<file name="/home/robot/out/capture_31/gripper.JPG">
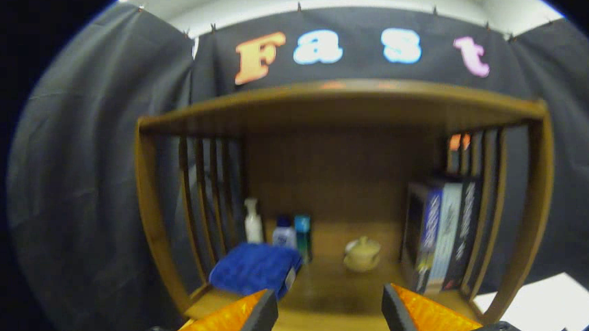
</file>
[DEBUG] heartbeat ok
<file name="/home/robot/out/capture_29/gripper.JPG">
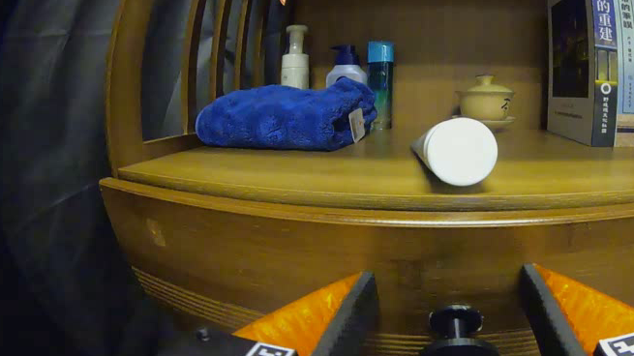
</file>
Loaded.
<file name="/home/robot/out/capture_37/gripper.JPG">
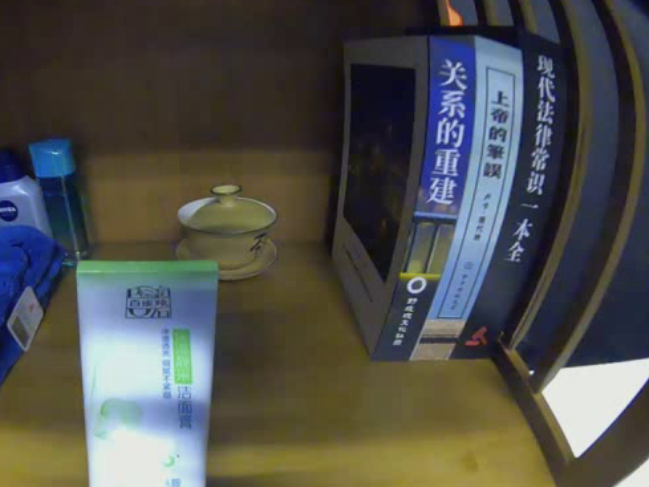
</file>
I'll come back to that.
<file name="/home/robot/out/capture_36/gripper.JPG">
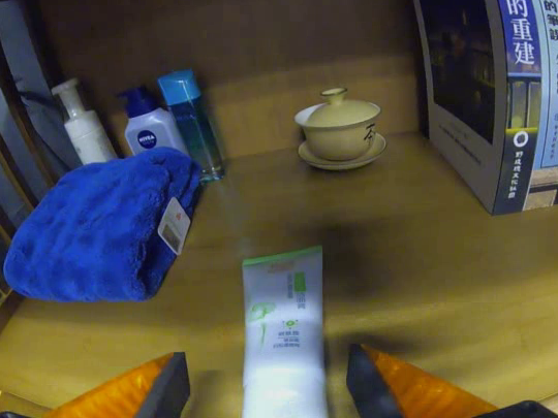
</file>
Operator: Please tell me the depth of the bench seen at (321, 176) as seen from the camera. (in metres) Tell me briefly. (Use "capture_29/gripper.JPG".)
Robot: Approximately 0.211 m.
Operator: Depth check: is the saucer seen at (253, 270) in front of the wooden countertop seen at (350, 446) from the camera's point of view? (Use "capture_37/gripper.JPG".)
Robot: No.
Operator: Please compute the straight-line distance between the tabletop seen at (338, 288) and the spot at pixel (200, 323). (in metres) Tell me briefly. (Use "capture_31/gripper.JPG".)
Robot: Close to 0.427 m.
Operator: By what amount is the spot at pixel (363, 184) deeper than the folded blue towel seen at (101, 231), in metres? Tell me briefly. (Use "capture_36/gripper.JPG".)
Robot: Roughly 0.086 m.
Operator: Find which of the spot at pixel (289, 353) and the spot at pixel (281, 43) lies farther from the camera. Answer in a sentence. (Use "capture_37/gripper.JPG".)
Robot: The spot at pixel (281, 43) sits farther back.
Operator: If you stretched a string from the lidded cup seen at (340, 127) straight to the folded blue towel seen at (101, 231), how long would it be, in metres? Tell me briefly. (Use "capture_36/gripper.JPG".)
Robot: approx 0.229 m
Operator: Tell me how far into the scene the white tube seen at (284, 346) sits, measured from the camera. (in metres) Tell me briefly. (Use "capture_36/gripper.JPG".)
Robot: Maybe 0.152 m.
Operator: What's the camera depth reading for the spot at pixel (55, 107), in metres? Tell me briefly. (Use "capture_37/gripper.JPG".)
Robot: 0.353 m.
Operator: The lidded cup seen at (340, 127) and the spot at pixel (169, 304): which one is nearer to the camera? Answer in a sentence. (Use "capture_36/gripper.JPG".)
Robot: The spot at pixel (169, 304) is nearer the lens.
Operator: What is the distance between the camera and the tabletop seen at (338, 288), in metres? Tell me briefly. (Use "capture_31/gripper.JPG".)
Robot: Approximately 0.412 m.
